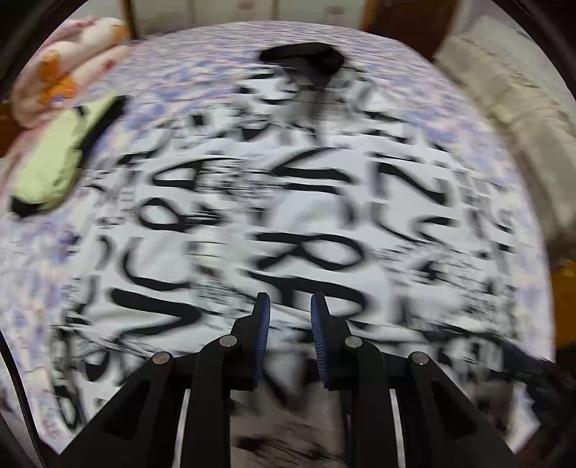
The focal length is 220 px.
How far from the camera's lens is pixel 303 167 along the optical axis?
23.9cm

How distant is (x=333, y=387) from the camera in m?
0.066

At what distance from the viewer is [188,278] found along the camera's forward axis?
18.3 cm

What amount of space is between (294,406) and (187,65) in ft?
2.535

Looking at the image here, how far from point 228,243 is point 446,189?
0.277 meters

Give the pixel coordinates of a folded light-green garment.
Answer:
[54,159]

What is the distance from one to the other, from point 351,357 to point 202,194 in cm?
20.9

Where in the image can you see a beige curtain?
[521,107]

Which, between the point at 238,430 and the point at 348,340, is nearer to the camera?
the point at 348,340

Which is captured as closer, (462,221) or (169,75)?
(462,221)

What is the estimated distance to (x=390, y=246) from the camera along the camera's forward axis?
0.203 metres

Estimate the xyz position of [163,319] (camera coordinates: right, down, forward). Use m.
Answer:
(-0.110, 0.066, 0.166)

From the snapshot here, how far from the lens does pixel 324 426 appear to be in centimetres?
12.4

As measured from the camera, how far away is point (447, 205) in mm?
223

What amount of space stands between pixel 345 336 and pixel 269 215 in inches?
5.92

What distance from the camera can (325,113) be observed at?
0.883ft

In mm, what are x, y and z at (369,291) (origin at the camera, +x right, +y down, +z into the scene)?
(72, 42, 184)

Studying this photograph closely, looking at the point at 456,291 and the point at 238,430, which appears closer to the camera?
the point at 238,430

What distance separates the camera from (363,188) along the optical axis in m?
0.231
